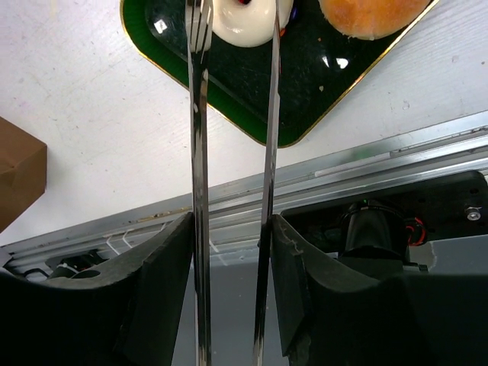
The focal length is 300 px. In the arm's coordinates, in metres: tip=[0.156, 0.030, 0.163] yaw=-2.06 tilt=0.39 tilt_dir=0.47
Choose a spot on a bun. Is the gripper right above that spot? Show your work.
Bun: at (364, 19)
Going straight down, the gripper lands at: (294, 105)
Error right in the image ≈ 0.042 m
Error up in the image ≈ 0.076 m
Image right, in the arm's axes = (cos(yaw), sin(yaw)) = (cos(-2.06), sin(-2.06)) = (-0.470, -0.883)
Image up, in the arm's axes = (-sin(yaw), cos(yaw)) = (0.883, -0.470)
Move = error right × image right + error up × image up = 0.042 × (-0.470, -0.883) + 0.076 × (0.883, -0.470) = (0.047, -0.073) m
New position = tip + move = (0.156, 0.030) + (0.047, -0.073) = (0.203, -0.043) m
Distance to move = √(0.047² + (-0.073)²) = 0.087 m
Lined up (within 0.02 m)? 0.087 ≥ 0.02, so no
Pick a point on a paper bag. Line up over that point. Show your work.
Paper bag: at (23, 152)
Going straight down, the gripper lands at: (294, 105)
Error right in the image ≈ -0.342 m
Error up in the image ≈ -0.100 m
Image right, in the arm's axes = (cos(yaw), sin(yaw)) = (cos(-2.06), sin(-2.06)) = (-0.470, -0.883)
Image up, in the arm's axes = (-sin(yaw), cos(yaw)) = (0.883, -0.470)
Move = error right × image right + error up × image up = -0.342 × (-0.470, -0.883) + (-0.100) × (0.883, -0.470) = (0.072, 0.349) m
New position = tip + move = (0.156, 0.030) + (0.072, 0.349) = (0.228, 0.379) m
Distance to move = √(0.072² + 0.349²) = 0.356 m
Already lined up (within 0.02 m)? 0.356 ≥ 0.02, so no
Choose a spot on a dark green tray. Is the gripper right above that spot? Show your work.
Dark green tray: at (324, 62)
Going straight down, the gripper lands at: (294, 105)
Error right in the image ≈ 0.020 m
Error up in the image ≈ 0.038 m
Image right, in the arm's axes = (cos(yaw), sin(yaw)) = (cos(-2.06), sin(-2.06)) = (-0.470, -0.883)
Image up, in the arm's axes = (-sin(yaw), cos(yaw)) = (0.883, -0.470)
Move = error right × image right + error up × image up = 0.020 × (-0.470, -0.883) + 0.038 × (0.883, -0.470) = (0.024, -0.036) m
New position = tip + move = (0.156, 0.030) + (0.024, -0.036) = (0.180, -0.006) m
Distance to move = √(0.024² + (-0.036)²) = 0.043 m
Lined up (within 0.02 m)? 0.043 ≥ 0.02, so no
